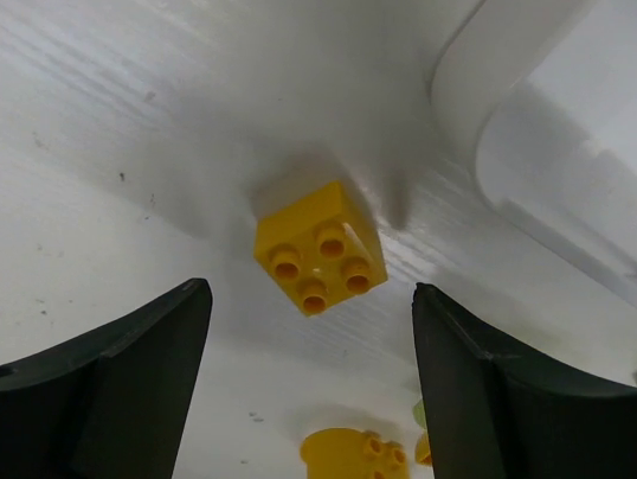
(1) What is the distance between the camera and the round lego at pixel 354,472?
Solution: around 21.2 cm
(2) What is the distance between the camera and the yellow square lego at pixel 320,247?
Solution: around 14.0 cm
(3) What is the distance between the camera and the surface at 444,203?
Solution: around 15.5 cm
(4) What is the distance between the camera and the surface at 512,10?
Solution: around 10.1 cm
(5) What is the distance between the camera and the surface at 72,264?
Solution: around 16.7 cm
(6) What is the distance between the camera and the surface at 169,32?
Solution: around 12.3 cm
